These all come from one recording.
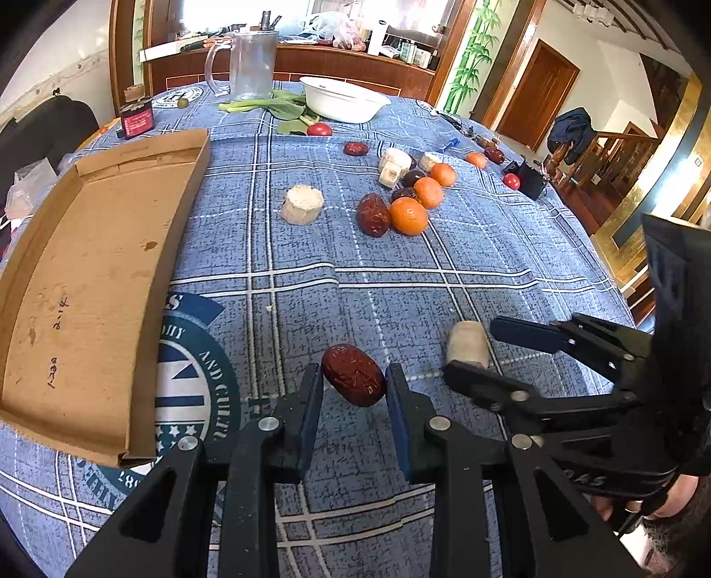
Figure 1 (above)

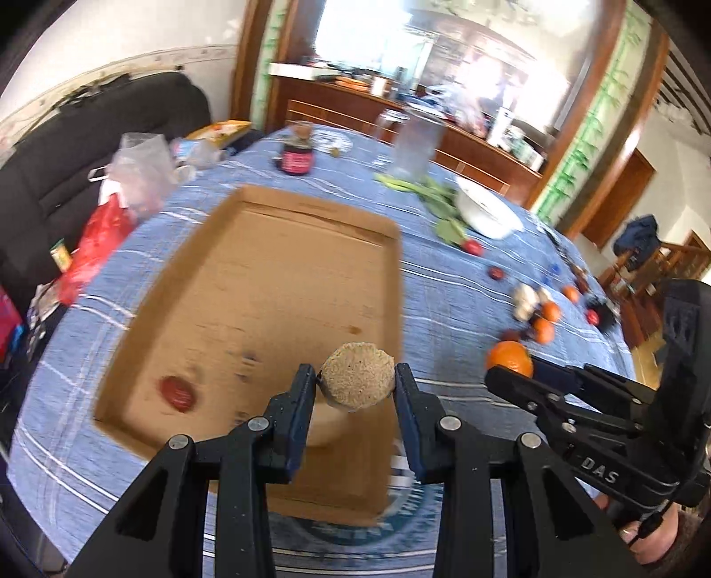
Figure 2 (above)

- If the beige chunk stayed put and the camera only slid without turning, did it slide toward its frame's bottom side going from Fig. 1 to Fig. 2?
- no
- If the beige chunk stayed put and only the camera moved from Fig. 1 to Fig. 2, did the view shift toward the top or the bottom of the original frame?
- the top
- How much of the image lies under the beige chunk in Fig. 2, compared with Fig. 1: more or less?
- less
